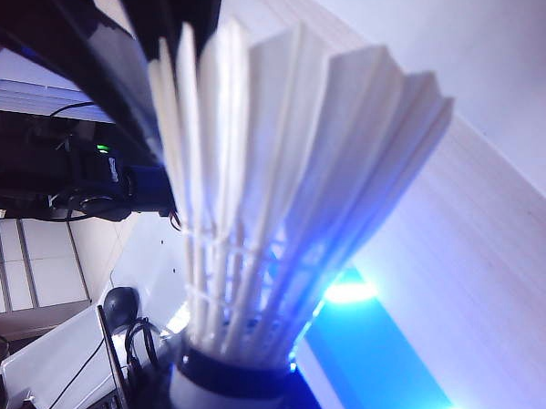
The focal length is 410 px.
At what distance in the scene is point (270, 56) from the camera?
0.217 ft

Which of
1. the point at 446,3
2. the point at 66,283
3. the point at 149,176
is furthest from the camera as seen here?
the point at 66,283

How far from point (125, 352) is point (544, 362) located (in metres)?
0.554

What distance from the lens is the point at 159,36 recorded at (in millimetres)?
107

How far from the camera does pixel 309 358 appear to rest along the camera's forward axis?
0.394 m

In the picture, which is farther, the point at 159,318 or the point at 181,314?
the point at 159,318

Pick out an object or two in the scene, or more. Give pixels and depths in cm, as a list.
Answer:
- feather cone (278, 191): 7.1 cm

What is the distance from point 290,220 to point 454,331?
0.862 feet

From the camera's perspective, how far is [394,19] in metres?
0.253

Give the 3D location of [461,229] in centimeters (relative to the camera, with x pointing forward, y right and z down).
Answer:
(28.3, 12.8, 1.7)

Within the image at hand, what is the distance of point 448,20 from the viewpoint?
22.7 centimetres

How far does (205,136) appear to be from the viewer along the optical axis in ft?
0.241

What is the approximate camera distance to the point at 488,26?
21.1cm

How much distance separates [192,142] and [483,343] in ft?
0.886

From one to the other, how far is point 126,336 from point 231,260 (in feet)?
2.021

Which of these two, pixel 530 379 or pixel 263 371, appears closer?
pixel 263 371

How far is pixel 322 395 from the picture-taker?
37.6 cm

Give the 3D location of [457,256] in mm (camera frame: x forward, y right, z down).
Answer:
(285, 126, 36)
